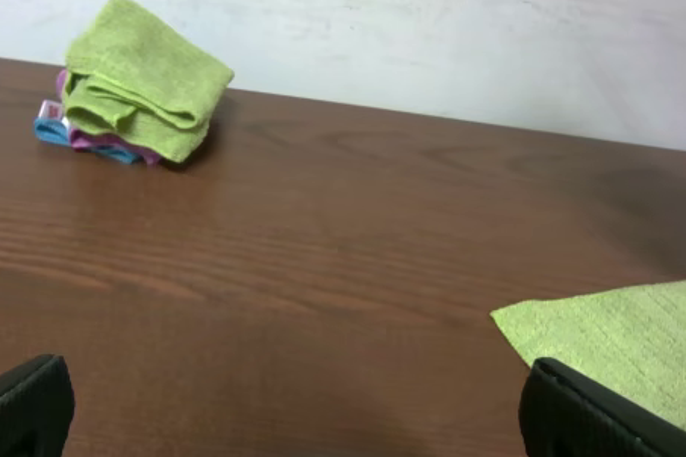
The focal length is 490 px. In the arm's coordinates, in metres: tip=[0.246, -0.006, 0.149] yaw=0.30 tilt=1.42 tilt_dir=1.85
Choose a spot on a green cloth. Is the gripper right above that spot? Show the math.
Green cloth: pixel (146, 85)
Going straight down, the gripper lands: below the picture
Error right in the picture ≈ -0.111 m
Error up in the picture ≈ 0.331 m
Picture right, in the arm's axes = (cos(yaw), sin(yaw)) = (cos(0.30), sin(0.30)) = (0.955, 0.296)
Picture up, in the arm's axes = (-sin(yaw), cos(yaw)) = (-0.296, 0.955)
Move = error right × picture right + error up × picture up = -0.111 × (0.955, 0.296) + 0.331 × (-0.296, 0.955) = (-0.204, 0.283) m
New position = tip + move = (0.246, -0.006) + (-0.204, 0.283) = (0.042, 0.277) m
Distance to move = √((-0.204)² + 0.283²) = 0.349 m
Lined up (within 0.02 m)? 0.349 ≥ 0.02, so no
